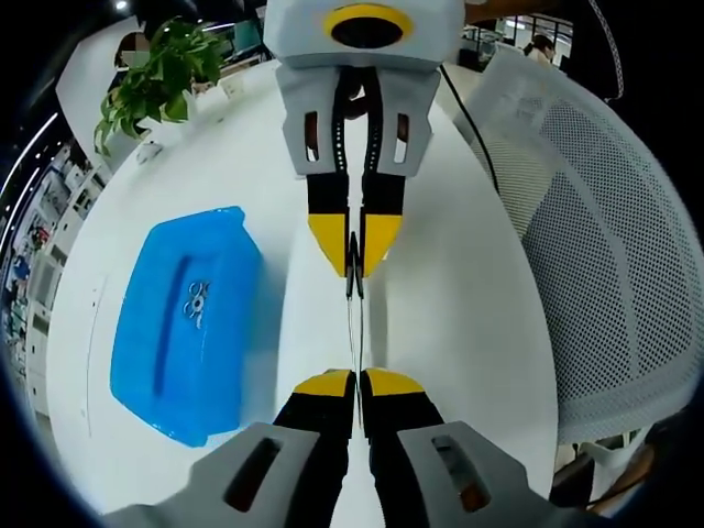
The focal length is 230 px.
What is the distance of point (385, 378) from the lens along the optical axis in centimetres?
9.4

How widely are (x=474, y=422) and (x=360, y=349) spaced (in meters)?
0.096

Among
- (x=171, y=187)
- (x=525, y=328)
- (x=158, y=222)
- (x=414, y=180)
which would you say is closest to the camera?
(x=525, y=328)

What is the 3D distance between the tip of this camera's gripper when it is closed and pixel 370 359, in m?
0.030

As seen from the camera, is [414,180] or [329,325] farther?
[414,180]

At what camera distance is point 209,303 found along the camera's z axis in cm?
11.8

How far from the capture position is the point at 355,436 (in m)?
0.119

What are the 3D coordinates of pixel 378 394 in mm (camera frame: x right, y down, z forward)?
(8, 51, 81)

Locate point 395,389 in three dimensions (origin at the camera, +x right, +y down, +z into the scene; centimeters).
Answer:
(1.5, 5.0, 8.3)

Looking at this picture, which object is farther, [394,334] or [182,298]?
[182,298]

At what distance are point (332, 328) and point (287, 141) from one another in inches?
4.83

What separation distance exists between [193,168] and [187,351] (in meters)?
0.322

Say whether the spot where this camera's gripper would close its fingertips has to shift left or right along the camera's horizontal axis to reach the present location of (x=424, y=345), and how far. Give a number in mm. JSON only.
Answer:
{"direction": "right", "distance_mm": 41}

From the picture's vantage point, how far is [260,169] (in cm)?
26.6

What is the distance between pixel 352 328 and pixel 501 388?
117 mm

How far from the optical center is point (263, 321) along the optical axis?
0.164 m

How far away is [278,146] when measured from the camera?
292 millimetres

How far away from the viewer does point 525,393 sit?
0.115 metres

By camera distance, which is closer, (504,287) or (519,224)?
(504,287)

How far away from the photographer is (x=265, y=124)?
0.345m

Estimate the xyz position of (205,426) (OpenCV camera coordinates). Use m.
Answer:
(-0.084, 0.089, 0.084)

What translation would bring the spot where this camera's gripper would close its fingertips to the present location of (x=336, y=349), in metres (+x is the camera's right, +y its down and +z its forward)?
(-0.018, -0.001, 0.035)

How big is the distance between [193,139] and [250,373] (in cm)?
55.5

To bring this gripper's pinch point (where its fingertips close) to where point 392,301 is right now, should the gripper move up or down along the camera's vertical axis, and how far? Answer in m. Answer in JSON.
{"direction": "up", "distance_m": 0.032}

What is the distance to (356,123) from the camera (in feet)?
0.992

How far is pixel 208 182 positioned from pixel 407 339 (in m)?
0.328

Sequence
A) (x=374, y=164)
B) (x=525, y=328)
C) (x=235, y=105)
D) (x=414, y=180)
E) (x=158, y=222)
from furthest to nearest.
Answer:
(x=235, y=105)
(x=158, y=222)
(x=414, y=180)
(x=525, y=328)
(x=374, y=164)
